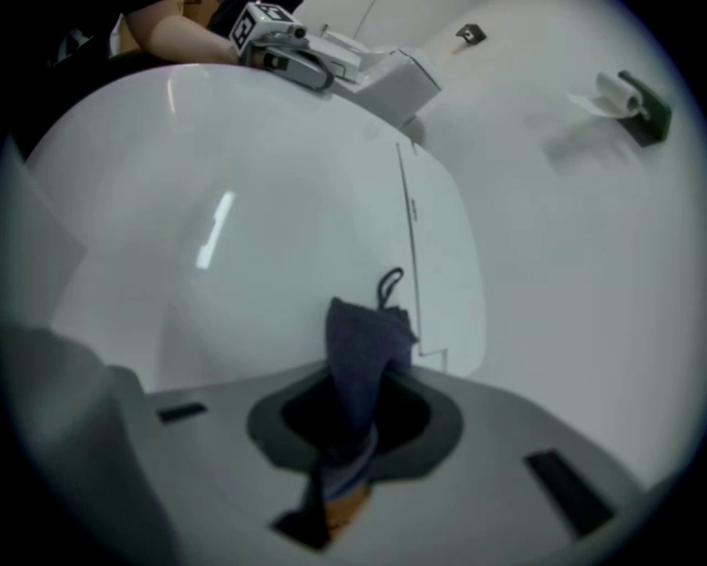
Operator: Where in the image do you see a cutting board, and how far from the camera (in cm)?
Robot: This image doesn't seem to have a cutting board in it.
